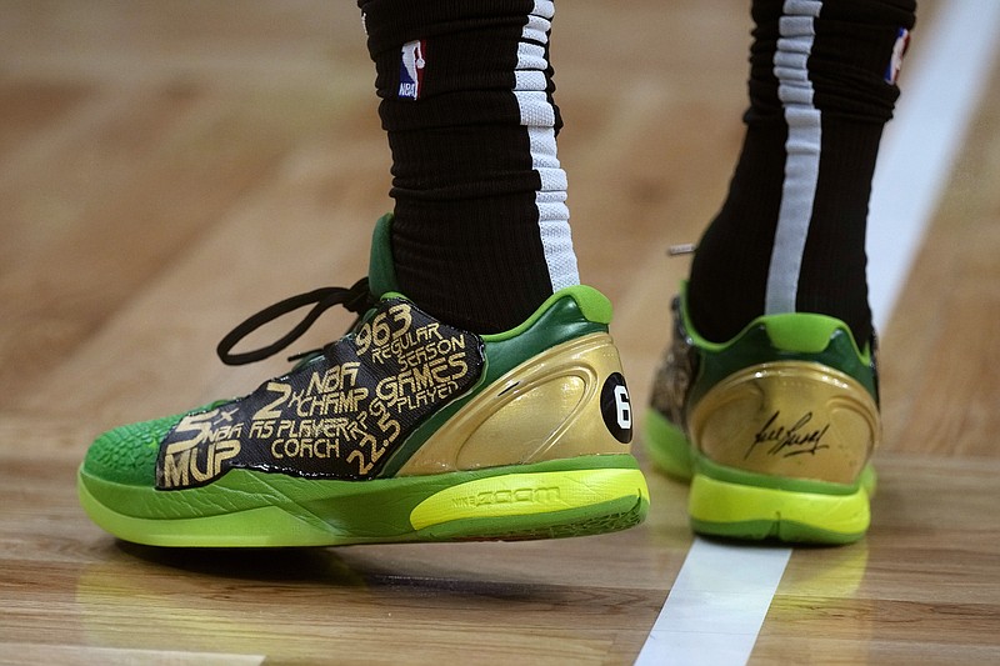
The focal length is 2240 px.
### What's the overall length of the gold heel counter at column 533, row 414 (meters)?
0.13 m

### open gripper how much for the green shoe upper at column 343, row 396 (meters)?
0.10 m

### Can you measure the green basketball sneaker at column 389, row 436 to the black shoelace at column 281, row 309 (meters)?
0.13 m

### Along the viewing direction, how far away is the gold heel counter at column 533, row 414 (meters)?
1.19 m

